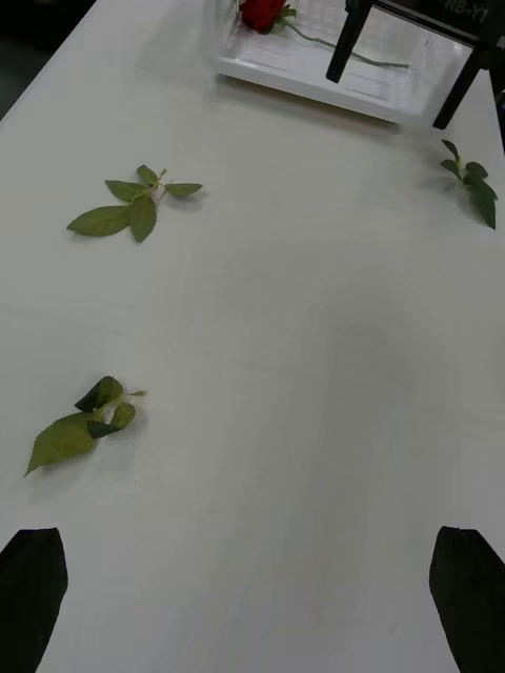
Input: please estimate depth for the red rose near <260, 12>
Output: 68.7 cm
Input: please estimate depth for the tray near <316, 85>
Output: 61.6 cm
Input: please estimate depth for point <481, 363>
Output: 47.6 cm
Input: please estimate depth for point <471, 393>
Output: 45.5 cm
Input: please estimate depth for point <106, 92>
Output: 59.0 cm
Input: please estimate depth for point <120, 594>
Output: 31.8 cm
